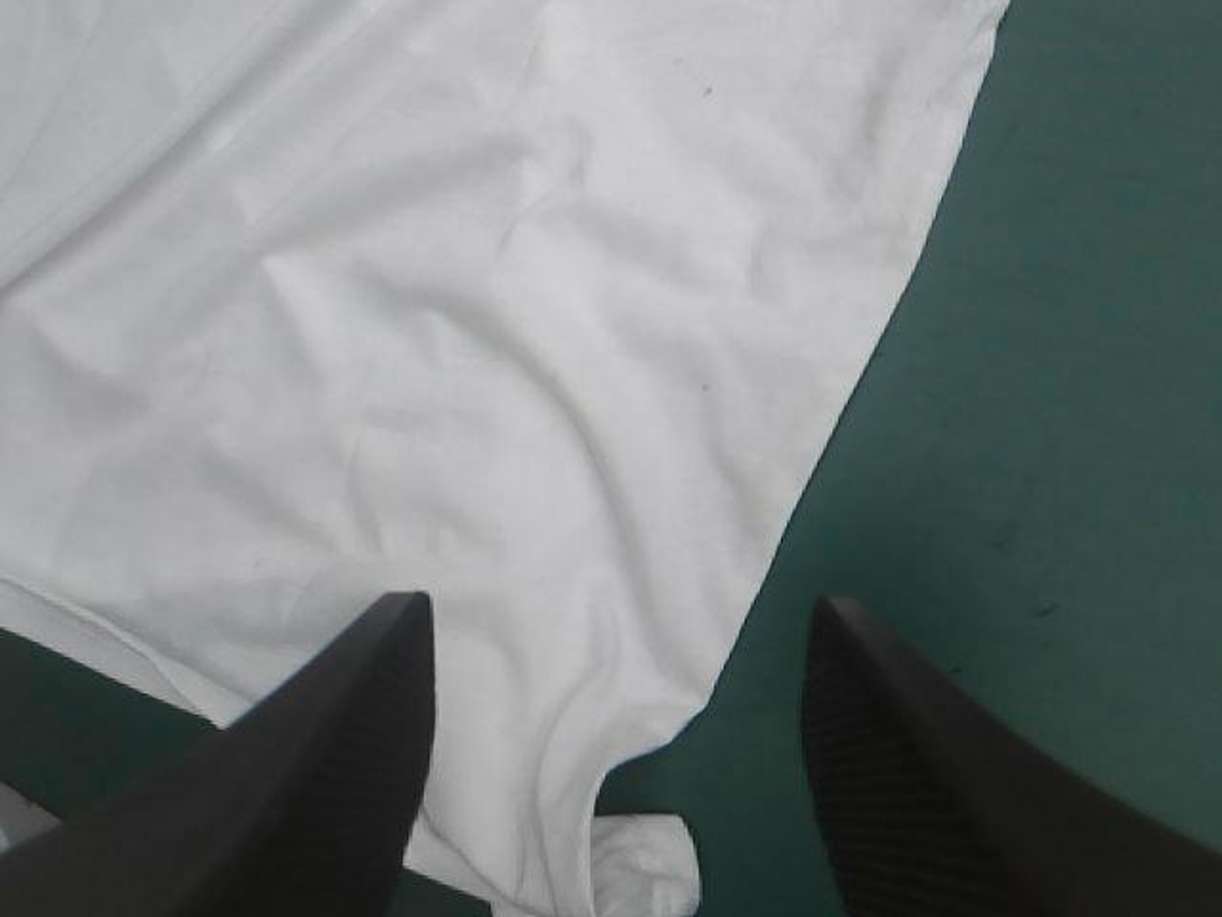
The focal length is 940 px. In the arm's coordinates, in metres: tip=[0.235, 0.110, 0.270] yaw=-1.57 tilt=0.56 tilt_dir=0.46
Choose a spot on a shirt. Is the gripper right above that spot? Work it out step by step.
Shirt: pixel (480, 287)
Going straight down, the gripper lands at: (768, 593)
Gap right in the picture ~ -0.102 m
Gap up in the picture ~ 0.106 m
Picture right, in the arm's axes = (cos(yaw), sin(yaw)) = (cos(-1.57), sin(-1.57)) = (0.001, -1.000)
Picture up, in the arm's axes = (-sin(yaw), cos(yaw)) = (1.000, 0.001)
Move = gap right * picture right + gap up * picture up = -0.102 * (0.001, -1.000) + 0.106 * (1.000, 0.001) = (0.106, 0.102) m
Goal = tip + move = (0.235, 0.110) + (0.106, 0.102) = (0.341, 0.212) m
Distance to move = sqrt(0.106**2 + 0.102**2) = 0.147 m
Lined up (within 0.02 m)? 0.147 >= 0.02, so no
